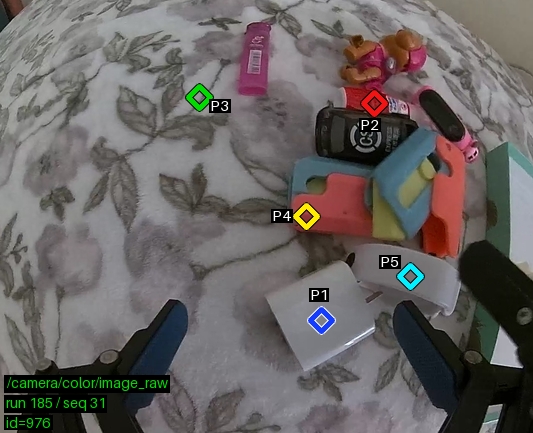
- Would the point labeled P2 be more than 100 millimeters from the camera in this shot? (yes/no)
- Yes
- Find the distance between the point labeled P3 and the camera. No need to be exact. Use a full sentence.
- The camera sees the point labeled P3 at a depth of 161 millimeters.
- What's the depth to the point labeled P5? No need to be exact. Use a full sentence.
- The point labeled P5 has a depth from the camera of 97 millimeters.
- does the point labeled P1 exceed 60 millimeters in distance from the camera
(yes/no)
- Yes
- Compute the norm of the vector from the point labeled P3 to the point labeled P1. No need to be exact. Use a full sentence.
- The point labeled P3 and the point labeled P1 sit about 156 millimeters from each other.
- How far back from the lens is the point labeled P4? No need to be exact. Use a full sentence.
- The z-distance from the camera to the point labeled P4 is 129 millimeters.
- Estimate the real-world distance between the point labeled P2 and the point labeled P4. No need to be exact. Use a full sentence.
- The 3D distance between the point labeled P2 and the point labeled P4 comes to 94 millimeters.
